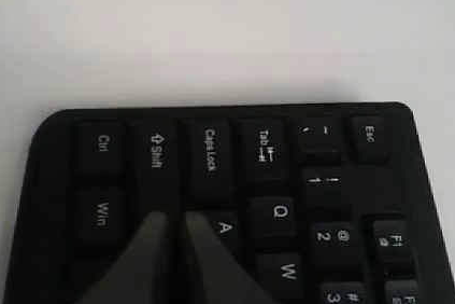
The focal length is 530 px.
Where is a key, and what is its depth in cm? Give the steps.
Position in the image: (100, 147)
Edge pixels: (100, 122), (100, 176)
Apparent size = 176 - 122 = 54 px
Real size ≈ 2.0 cm
Distance = focal length · real size / apparent size = 530 · 2.0 / 54 = 19.6 cm
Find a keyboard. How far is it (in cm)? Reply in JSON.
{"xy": [313, 192], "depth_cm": 17.8}
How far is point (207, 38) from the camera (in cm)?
22.5
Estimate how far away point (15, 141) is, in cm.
20.1
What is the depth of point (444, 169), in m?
0.205
